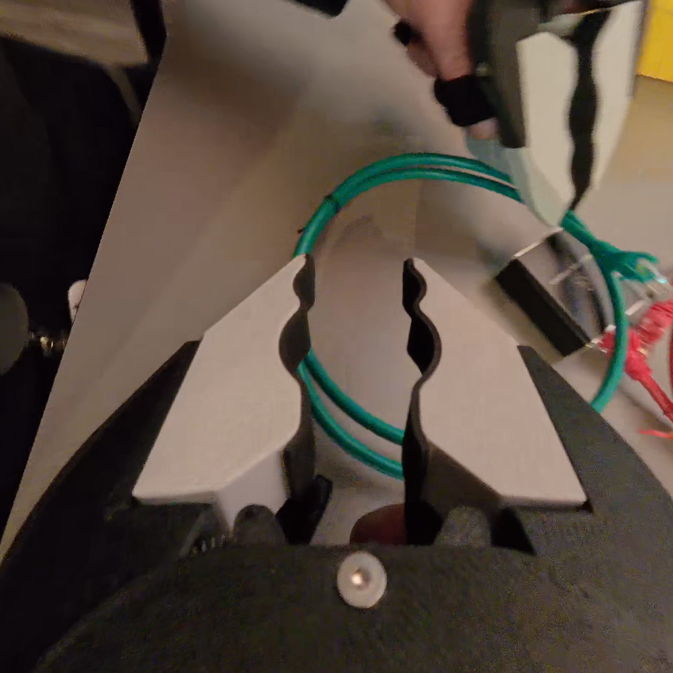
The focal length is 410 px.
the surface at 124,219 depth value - 201 mm
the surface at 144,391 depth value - 84 mm
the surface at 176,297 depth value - 191 mm
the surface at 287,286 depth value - 114 mm
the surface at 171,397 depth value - 82 mm
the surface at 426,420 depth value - 76 mm
